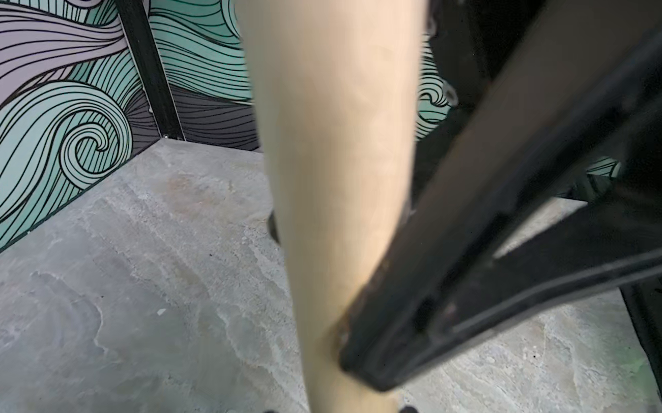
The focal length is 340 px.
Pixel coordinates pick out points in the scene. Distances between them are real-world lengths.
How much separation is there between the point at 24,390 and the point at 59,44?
447 millimetres

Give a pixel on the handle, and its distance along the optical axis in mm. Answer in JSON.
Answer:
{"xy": [333, 126], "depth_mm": 49}

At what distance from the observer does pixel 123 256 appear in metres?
0.42

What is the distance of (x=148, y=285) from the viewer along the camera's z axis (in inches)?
15.09

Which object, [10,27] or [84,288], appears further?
[10,27]

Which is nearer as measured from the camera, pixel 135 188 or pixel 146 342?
pixel 146 342

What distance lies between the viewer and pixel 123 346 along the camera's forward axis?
1.071ft

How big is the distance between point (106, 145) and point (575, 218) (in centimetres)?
69.2

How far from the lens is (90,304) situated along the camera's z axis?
36.7cm

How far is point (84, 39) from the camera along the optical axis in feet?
1.80

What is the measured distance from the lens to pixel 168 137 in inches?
27.27

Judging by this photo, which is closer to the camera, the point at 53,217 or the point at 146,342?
the point at 146,342

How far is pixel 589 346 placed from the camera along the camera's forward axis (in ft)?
0.99

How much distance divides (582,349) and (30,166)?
70.6 centimetres

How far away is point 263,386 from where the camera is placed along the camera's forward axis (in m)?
0.29

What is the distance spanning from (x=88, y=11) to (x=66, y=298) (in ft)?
1.38

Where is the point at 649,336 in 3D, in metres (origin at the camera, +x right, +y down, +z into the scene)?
(0.298, 0.114, 0.306)

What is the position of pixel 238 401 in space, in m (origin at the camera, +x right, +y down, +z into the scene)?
(-0.078, 0.154, 0.283)
